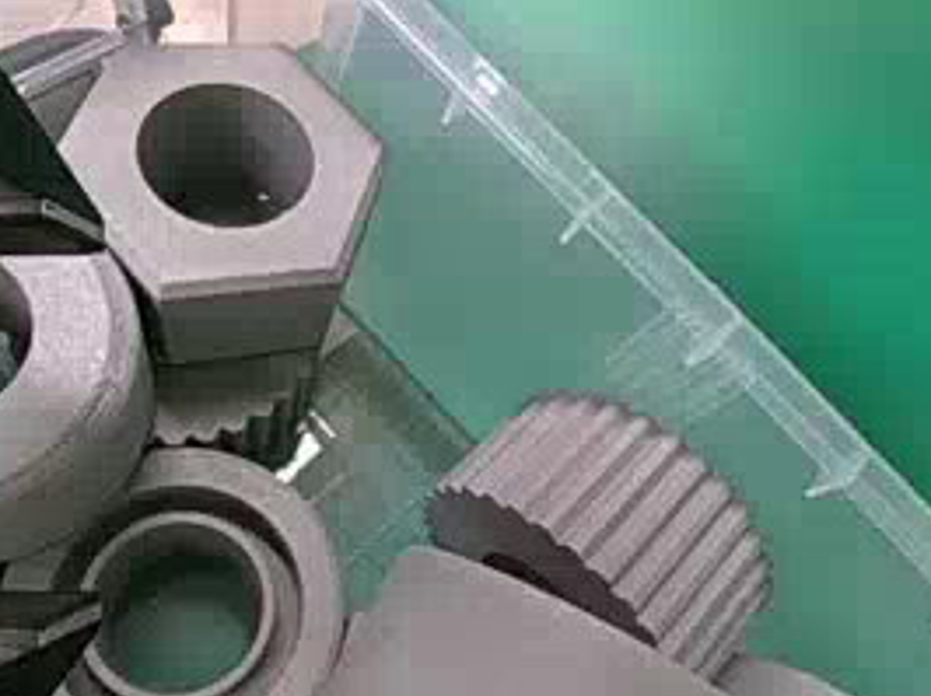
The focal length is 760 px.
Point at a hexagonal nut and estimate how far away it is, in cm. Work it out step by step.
Pixel: (225, 159)
Endpoints: (220, 47), (220, 354)
Size in pixels = 354 − 47 = 307 px
Actual size ≈ 9.5 cm
Depth = focal length × actual size / size in pixels = 760 × 9.5 / 307 = 23.5 cm
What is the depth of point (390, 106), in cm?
22.8
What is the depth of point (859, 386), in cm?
38.4
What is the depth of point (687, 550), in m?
0.208
